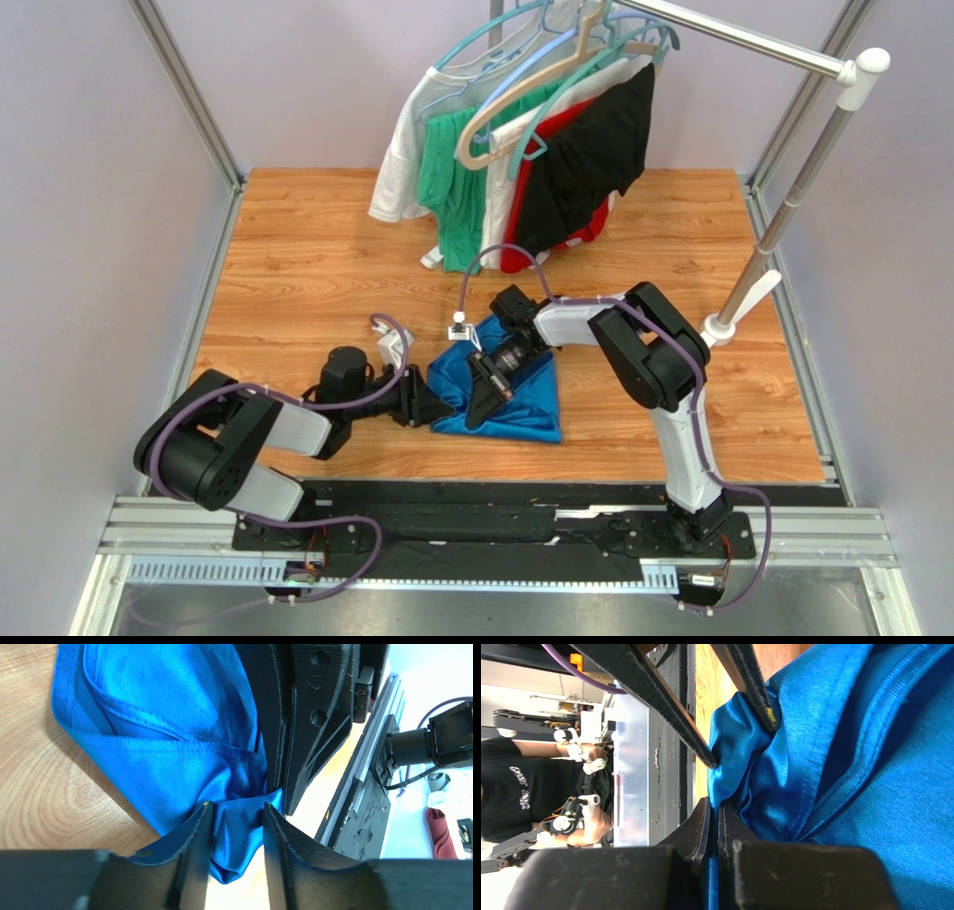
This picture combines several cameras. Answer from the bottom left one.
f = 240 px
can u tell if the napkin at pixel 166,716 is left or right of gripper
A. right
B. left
B

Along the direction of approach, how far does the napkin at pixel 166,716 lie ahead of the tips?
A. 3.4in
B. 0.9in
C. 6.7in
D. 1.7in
D

